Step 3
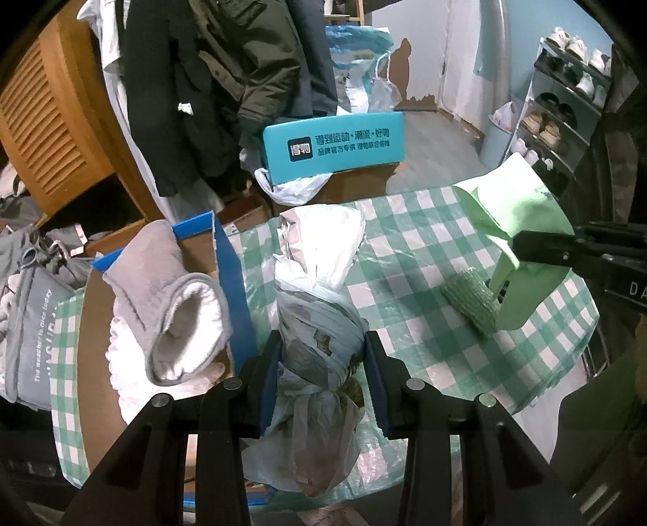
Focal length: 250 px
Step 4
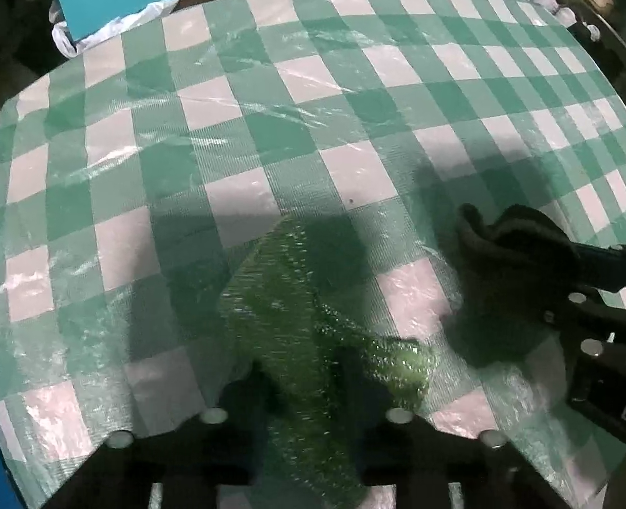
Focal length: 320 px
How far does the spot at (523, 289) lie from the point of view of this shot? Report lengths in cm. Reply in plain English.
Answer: The spot at (523, 289) is at a depth of 10.3 centimeters.
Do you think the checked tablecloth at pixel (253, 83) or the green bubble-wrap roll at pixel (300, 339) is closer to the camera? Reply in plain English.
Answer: Of the two, the checked tablecloth at pixel (253, 83) and the green bubble-wrap roll at pixel (300, 339), the one nearest the camera is the green bubble-wrap roll.
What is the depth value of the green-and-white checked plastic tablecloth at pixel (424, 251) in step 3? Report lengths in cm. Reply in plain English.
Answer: In camera coordinates, the green-and-white checked plastic tablecloth at pixel (424, 251) in step 3 has a depth of 36.8 centimeters.
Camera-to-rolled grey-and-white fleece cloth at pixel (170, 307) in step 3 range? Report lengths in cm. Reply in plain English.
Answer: The distance from the camera to the rolled grey-and-white fleece cloth at pixel (170, 307) in step 3 is 13.5 centimeters.
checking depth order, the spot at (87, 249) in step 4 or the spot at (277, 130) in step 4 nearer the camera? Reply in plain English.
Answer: For the spot at (87, 249) in step 4 versus the spot at (277, 130) in step 4, closer to the camera is the spot at (87, 249) in step 4.
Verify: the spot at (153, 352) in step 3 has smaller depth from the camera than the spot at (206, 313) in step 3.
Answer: yes
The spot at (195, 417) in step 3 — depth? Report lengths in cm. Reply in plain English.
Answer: Along the camera's viewing axis, the spot at (195, 417) in step 3 is 6.3 centimeters out.
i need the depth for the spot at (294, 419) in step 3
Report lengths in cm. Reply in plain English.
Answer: The spot at (294, 419) in step 3 sits 9.0 centimeters from the camera.
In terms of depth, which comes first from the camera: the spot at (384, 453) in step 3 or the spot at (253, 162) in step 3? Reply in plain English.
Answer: Between the spot at (253, 162) in step 3 and the spot at (384, 453) in step 3, the nearer to the camera turns out to be the spot at (384, 453) in step 3.
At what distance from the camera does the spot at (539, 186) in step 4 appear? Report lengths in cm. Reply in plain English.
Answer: Looking through the camera, the spot at (539, 186) in step 4 is about 16.7 centimeters away.
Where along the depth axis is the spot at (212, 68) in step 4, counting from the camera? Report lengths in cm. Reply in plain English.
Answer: The camera is separated from the spot at (212, 68) in step 4 by 15.7 centimeters.
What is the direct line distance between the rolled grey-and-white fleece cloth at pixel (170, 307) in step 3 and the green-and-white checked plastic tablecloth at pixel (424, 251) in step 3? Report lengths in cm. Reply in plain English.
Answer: The distance from the rolled grey-and-white fleece cloth at pixel (170, 307) in step 3 to the green-and-white checked plastic tablecloth at pixel (424, 251) in step 3 is 35.3 centimeters.
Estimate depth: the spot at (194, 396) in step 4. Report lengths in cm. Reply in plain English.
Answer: Along the camera's viewing axis, the spot at (194, 396) in step 4 is 11.4 centimeters out.
